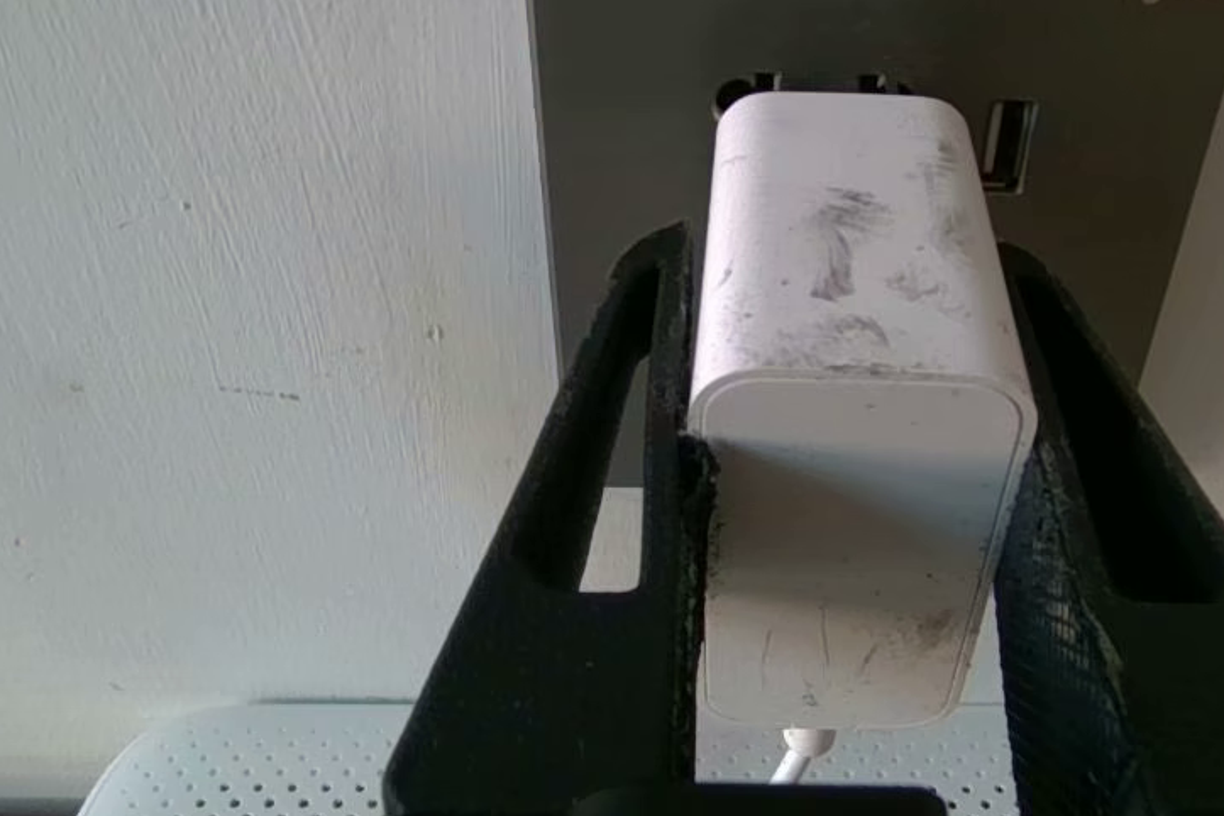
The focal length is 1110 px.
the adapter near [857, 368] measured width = 1.2 in
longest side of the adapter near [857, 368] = 2.8 in
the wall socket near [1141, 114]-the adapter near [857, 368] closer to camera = the adapter
